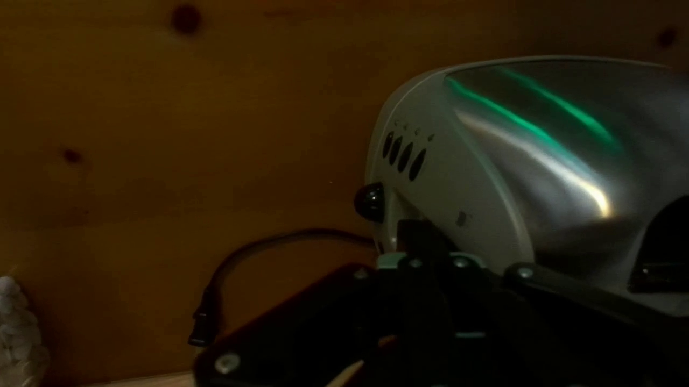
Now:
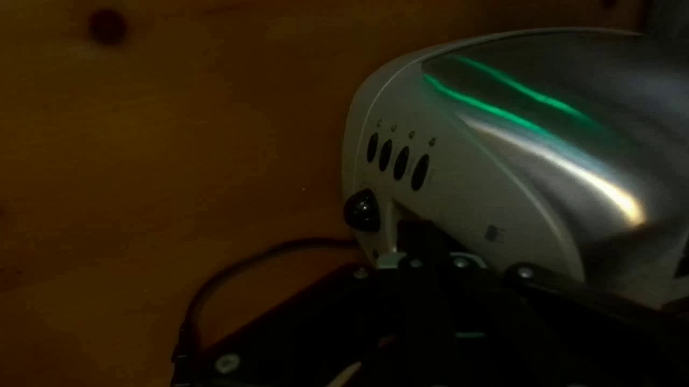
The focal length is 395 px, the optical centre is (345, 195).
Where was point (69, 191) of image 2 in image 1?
[135, 151]
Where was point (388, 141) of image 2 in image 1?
[400, 137]
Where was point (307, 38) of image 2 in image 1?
[350, 46]
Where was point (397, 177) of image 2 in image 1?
[400, 170]
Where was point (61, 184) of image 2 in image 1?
[130, 143]
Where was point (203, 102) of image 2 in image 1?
[253, 91]
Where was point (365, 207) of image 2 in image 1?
[374, 197]
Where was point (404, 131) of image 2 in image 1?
[412, 129]
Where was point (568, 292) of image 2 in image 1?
on the gripper
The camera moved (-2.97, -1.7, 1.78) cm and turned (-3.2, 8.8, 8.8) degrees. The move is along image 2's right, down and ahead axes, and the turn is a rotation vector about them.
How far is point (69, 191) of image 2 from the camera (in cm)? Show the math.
Match in image 1: (135, 151)
Lens distortion: small
Without the rotation = (135, 151) rotated by (3.2, -8.8, -8.8) degrees = (41, 164)
Parallax in x = 41 - 69 = -28 px
Pixels from centre = 41 - 345 = -304 px
Depth = (focal length * move right - pixels from centre * move ahead) / parallax = (395 * (-2.97) - (-304) * 1.78) / (-28) = (-1173.15 - (-541.12)) / (-28) = -632.03 / (-28) = 22.6 cm
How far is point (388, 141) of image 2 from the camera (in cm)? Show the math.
Match in image 1: (400, 137)
Lens distortion: small
Without the rotation = (400, 137) rotated by (3.2, -8.8, -8.8) degrees = (328, 112)
Parallax in x = 328 - 388 = -60 px
Pixels from centre = 328 - 345 = -17 px
Depth = (focal length * move right - pixels from centre * move ahead) / parallax = (395 * (-2.97) - (-17) * 1.78) / (-60) = (-1173.15 - (-30.26)) / (-60) = -1142.89 / (-60) = 19.0 cm
